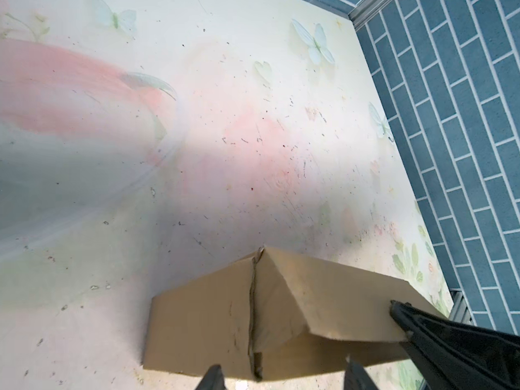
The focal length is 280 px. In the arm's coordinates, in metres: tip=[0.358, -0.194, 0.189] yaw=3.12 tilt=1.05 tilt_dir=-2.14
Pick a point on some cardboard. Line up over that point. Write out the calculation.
Cardboard: at (275, 317)
Where the gripper would land: (125, 351)
Error right in the picture: about 0.014 m
Error up in the picture: about 0.017 m
Picture right, in the arm's axes = (cos(yaw), sin(yaw)) = (cos(3.12), sin(3.12)) = (-1.000, 0.022)
Picture up, in the arm's axes = (-sin(yaw), cos(yaw)) = (-0.022, -1.000)
Move = error right * picture right + error up * picture up = 0.014 * (-1.000, 0.022) + 0.017 * (-0.022, -1.000) = (-0.014, -0.017) m
Goal = tip + move = (0.358, -0.194) + (-0.014, -0.017) = (0.344, -0.211) m
Distance to move = sqrt((-0.014)^2 + (-0.017)^2) = 0.022 m
Lined up already (within 0.02 m)? 0.022 >= 0.02, so no
